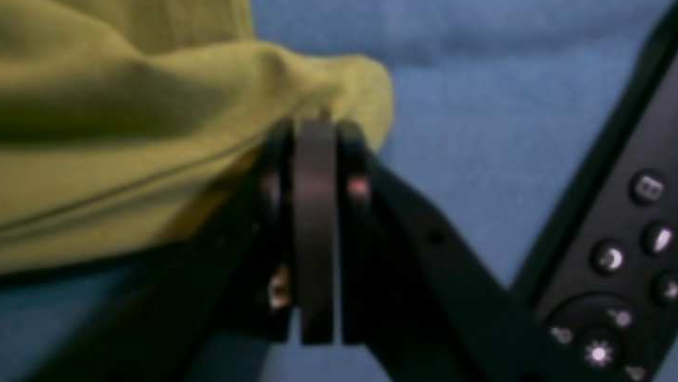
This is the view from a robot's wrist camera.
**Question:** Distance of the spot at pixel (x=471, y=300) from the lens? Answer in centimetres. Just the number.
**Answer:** 6.9

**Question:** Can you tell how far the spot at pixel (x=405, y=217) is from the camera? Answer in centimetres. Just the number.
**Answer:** 8.6

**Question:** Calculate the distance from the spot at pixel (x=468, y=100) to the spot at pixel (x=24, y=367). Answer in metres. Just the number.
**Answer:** 0.136

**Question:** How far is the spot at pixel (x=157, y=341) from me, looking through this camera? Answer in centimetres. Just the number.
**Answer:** 6.2

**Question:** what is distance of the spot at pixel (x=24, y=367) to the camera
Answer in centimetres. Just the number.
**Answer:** 13.2

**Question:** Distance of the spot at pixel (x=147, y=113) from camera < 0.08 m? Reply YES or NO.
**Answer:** NO

